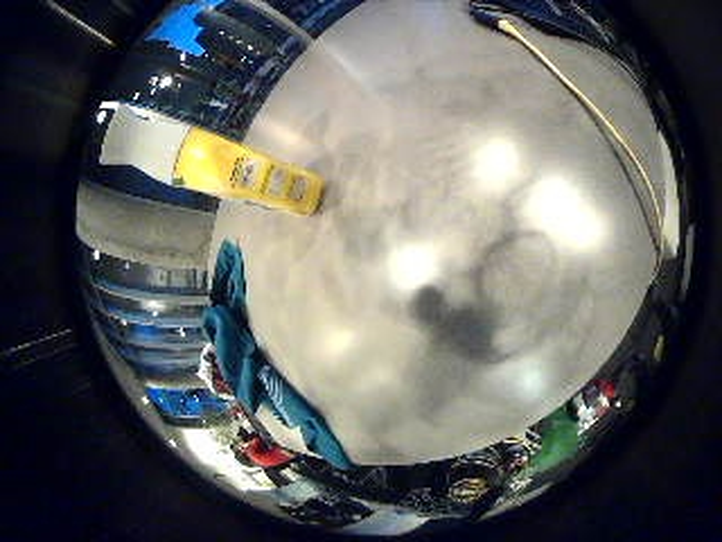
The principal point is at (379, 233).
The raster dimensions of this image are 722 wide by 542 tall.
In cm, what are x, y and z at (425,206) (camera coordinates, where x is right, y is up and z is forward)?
(3.1, 1.5, 12.5)

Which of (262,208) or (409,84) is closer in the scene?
(409,84)

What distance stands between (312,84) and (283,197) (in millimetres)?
327

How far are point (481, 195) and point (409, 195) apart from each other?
0.054m

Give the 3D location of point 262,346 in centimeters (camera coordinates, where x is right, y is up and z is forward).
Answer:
(-22.7, -22.5, 23.1)

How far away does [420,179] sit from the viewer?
0.428 feet

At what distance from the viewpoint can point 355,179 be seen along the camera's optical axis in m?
0.165

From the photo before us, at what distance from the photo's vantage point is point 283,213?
0.749ft

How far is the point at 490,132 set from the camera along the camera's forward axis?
0.107 m

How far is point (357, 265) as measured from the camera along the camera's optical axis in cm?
14.7

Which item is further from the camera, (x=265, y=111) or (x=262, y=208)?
(x=265, y=111)

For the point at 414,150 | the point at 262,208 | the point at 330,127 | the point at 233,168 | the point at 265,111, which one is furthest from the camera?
the point at 265,111

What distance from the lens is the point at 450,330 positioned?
0.101 metres

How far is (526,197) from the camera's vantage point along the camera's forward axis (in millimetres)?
90

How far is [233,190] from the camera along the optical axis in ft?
0.336

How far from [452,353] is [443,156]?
0.146 metres

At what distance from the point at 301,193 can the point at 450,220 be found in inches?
5.29

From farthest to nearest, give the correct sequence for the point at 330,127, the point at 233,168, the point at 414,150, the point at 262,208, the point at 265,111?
1. the point at 265,111
2. the point at 262,208
3. the point at 330,127
4. the point at 414,150
5. the point at 233,168

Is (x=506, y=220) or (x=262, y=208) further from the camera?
(x=262, y=208)

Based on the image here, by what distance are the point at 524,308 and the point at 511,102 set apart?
15.7 cm

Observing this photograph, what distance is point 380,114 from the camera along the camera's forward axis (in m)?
0.164

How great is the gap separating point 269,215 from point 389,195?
0.742 ft

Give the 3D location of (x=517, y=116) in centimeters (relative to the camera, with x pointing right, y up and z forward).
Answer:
(10.6, 8.8, 9.5)
